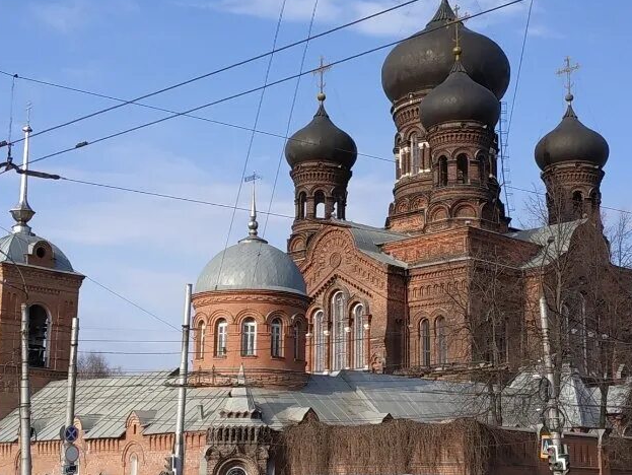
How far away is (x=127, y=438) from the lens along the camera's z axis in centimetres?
4141

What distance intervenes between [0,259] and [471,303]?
20844 millimetres

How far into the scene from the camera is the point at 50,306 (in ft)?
160

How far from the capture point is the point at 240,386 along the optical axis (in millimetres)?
40385

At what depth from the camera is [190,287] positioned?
33.8m

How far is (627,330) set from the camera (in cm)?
3940

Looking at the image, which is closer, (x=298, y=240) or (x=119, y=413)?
(x=119, y=413)

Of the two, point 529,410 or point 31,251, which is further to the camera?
point 31,251

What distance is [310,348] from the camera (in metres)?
53.4

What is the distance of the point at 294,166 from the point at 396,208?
6980 millimetres

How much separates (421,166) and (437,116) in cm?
543

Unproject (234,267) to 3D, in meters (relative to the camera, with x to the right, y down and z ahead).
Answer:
(-3.24, 1.20, 44.42)

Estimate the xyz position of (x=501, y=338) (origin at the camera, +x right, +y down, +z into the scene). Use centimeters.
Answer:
(699, 380, 4117)

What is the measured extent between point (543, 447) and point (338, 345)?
22618 mm

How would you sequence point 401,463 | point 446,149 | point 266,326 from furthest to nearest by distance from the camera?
point 446,149
point 266,326
point 401,463

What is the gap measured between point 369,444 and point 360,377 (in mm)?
7893

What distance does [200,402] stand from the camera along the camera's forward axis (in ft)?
136

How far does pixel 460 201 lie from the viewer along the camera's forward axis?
5111 cm

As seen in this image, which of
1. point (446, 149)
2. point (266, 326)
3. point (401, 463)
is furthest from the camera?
point (446, 149)

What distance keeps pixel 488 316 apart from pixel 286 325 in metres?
9.59

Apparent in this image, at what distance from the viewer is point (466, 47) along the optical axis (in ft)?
180

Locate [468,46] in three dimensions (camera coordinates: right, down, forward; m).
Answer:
(7.61, -9.56, 54.95)

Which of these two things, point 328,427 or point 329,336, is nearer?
point 328,427
